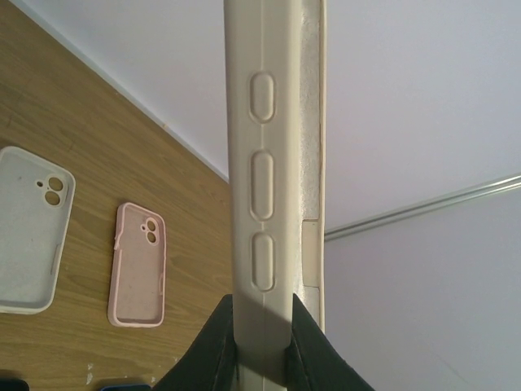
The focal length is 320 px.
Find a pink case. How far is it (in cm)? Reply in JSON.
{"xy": [136, 300], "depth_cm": 38.3}
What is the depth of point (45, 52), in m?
0.384
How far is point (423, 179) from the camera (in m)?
0.815
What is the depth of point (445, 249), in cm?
85.3
